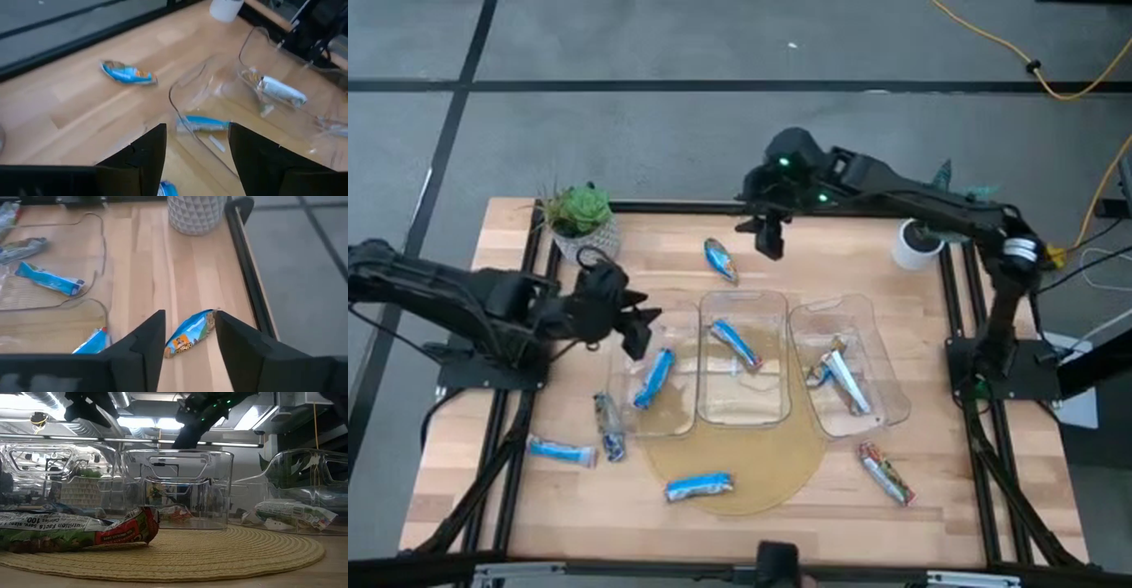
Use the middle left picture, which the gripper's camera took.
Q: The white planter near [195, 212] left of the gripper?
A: no
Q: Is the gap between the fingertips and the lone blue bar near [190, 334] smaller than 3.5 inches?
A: no
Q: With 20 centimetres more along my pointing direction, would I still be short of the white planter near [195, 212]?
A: yes
